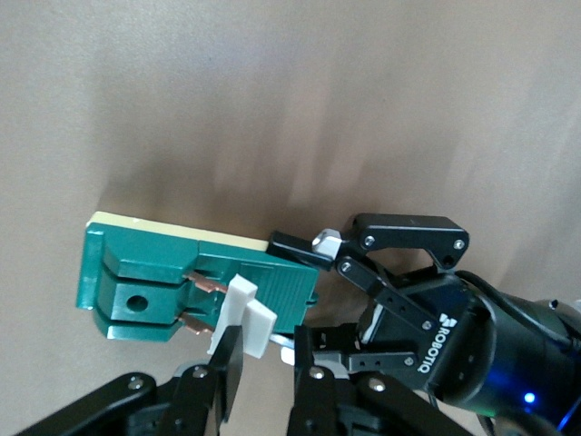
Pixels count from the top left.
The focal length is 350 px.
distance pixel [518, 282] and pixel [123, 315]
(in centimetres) 28.3
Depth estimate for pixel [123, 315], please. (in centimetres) 15.3
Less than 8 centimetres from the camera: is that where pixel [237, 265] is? no
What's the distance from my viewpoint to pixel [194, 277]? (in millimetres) 166
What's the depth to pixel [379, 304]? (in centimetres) 19.6
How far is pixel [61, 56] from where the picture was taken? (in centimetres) 15.5
